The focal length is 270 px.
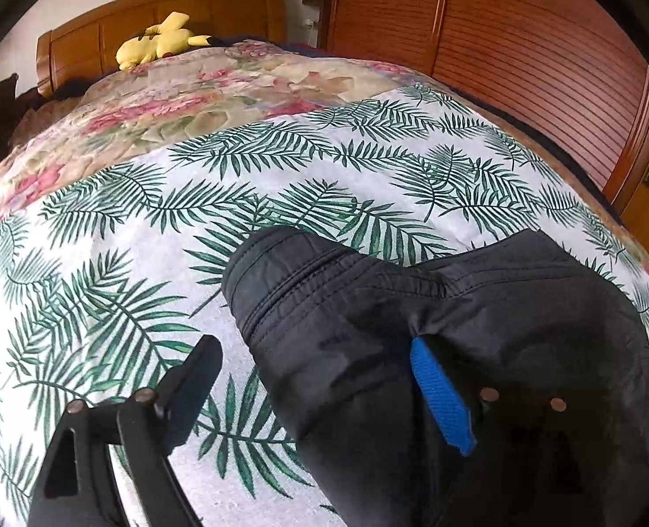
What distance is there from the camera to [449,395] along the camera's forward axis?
7.3cm

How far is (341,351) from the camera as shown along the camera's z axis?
114mm

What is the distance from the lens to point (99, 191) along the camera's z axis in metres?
0.230

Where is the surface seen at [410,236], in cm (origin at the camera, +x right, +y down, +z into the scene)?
(7.2, -2.2, 21.7)

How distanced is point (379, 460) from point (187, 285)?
155 millimetres

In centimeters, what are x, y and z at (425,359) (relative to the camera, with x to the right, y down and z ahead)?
(4.0, 3.8, 9.8)

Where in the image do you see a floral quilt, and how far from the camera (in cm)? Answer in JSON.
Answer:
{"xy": [194, 95], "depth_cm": 50.0}

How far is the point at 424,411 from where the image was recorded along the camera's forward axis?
3.95 inches

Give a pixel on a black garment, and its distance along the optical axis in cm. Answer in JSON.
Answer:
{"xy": [428, 324], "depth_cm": 12.9}

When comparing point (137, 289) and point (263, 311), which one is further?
point (137, 289)

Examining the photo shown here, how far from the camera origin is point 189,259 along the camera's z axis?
18.2 centimetres

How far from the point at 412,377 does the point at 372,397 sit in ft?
0.066

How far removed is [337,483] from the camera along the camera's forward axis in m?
0.087

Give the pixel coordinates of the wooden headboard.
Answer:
(163, 12)

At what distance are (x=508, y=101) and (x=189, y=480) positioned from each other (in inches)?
35.94

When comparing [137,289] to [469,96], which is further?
[469,96]

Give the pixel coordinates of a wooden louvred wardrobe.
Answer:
[515,51]

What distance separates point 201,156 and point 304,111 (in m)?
0.197

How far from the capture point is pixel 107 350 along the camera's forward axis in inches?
4.94

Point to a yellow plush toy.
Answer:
[158,38]

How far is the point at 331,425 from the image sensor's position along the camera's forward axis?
4.01 inches

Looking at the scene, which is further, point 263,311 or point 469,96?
point 469,96
